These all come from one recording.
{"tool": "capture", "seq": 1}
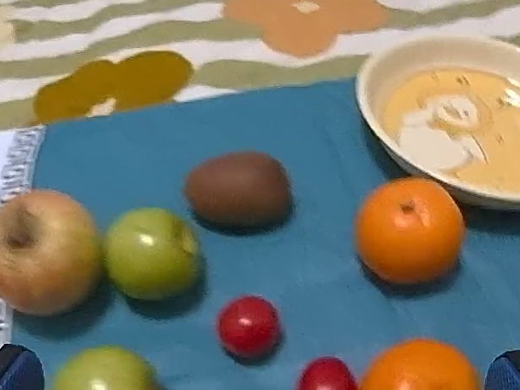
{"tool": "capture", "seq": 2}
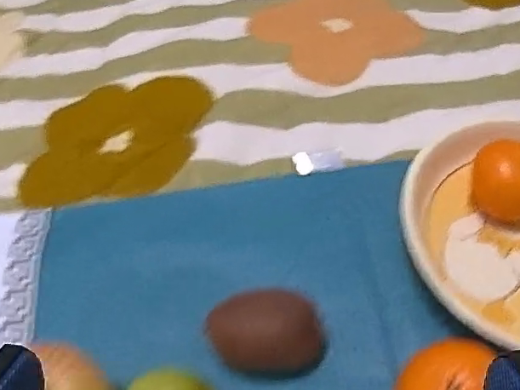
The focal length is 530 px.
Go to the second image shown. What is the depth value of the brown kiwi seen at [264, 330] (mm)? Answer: 277 millimeters.
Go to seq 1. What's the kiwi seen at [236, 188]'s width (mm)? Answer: 65 millimeters.
